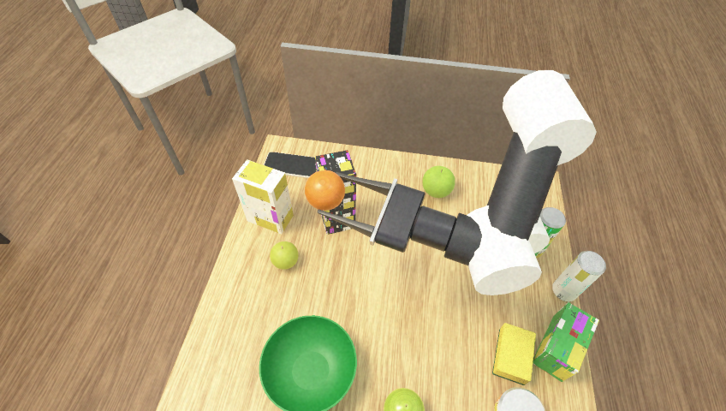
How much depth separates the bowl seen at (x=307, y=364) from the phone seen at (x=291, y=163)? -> Roughly 0.29 m
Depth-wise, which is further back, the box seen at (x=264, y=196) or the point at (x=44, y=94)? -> The point at (x=44, y=94)
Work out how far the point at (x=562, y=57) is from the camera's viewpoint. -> Roughly 2.45 m
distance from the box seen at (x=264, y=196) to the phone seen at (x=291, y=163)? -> Roughly 0.24 m
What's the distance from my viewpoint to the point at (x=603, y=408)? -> Roughly 1.34 m
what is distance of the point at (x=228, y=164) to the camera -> Roughly 1.91 m
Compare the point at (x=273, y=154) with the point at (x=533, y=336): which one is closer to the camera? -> The point at (x=533, y=336)
